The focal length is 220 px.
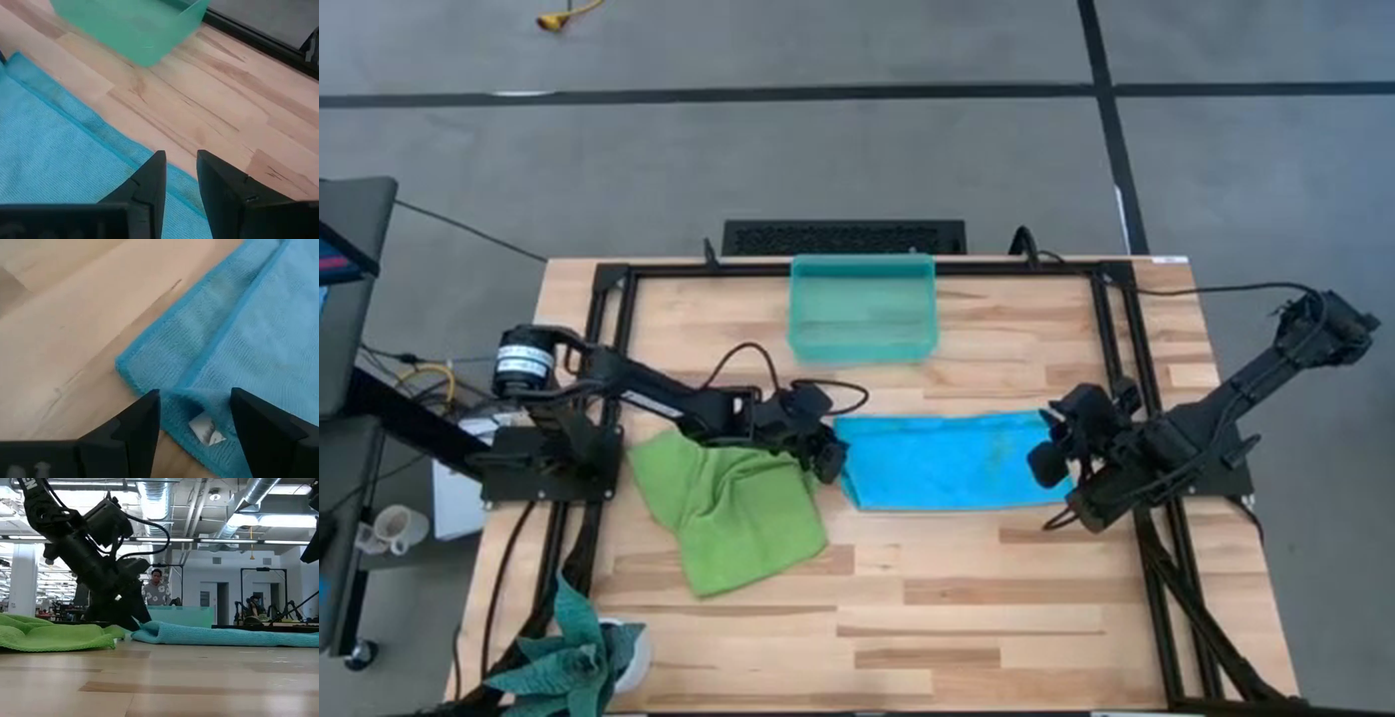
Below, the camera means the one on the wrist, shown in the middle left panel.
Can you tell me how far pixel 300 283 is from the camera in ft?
0.576

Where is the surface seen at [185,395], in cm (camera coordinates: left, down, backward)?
(-1.4, 2.0, -11.6)

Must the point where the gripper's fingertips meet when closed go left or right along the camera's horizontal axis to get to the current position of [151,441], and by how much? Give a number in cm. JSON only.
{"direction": "left", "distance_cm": 2.1}

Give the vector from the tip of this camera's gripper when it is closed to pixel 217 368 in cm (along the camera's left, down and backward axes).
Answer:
(-1.7, -1.5, -1.9)

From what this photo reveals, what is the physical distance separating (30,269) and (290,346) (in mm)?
175

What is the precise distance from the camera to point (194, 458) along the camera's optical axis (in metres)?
0.114

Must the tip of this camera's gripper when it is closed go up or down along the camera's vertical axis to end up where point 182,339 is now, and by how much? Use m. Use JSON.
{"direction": "up", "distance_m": 0.032}

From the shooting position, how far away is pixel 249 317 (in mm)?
148

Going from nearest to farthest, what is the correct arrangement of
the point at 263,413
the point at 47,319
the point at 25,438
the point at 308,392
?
the point at 263,413
the point at 25,438
the point at 47,319
the point at 308,392

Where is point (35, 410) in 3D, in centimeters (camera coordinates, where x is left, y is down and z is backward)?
(5.7, 2.4, -10.1)

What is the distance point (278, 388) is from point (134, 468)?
114mm

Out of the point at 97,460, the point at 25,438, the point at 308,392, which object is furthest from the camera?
the point at 308,392

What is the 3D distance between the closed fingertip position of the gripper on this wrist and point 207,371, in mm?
23

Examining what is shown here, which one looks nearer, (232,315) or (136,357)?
(136,357)

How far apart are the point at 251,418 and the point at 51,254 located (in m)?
0.139

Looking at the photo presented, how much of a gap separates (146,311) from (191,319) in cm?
2.9

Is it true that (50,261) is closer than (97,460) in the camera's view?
No

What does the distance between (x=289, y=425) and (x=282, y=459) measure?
0.034ft

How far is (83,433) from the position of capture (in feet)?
0.340

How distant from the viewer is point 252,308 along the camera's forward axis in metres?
0.151

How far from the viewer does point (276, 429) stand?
0.063 m

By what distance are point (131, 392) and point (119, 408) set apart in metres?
0.010

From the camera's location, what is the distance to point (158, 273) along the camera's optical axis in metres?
0.150

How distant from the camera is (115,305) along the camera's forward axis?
13.2cm

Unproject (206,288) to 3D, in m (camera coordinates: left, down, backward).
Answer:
(-0.035, -0.051, -0.154)

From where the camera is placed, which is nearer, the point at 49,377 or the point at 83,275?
the point at 49,377

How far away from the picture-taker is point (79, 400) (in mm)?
108
